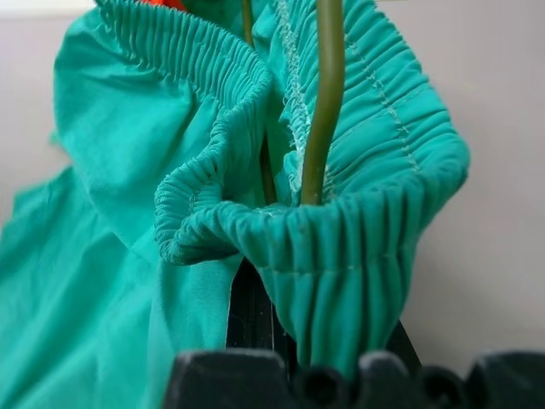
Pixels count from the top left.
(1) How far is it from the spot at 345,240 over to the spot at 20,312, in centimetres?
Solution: 23.1 cm.
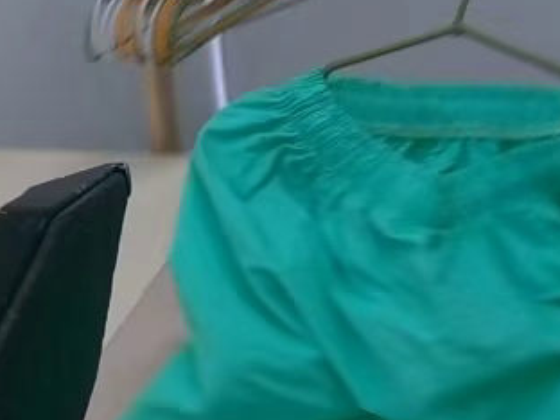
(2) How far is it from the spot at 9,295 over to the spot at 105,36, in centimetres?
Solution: 61.1 cm.
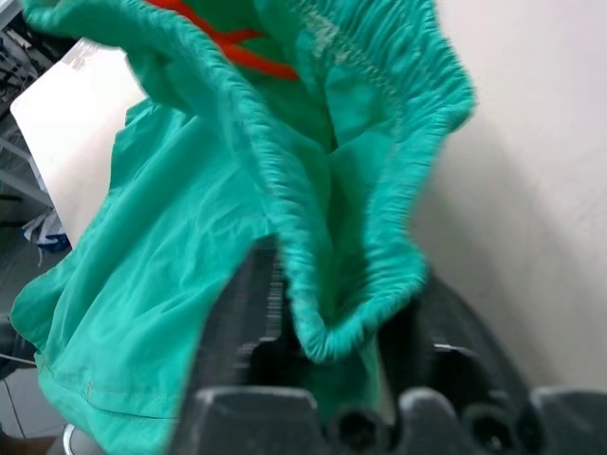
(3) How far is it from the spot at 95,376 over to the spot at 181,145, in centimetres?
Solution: 12.3 cm.
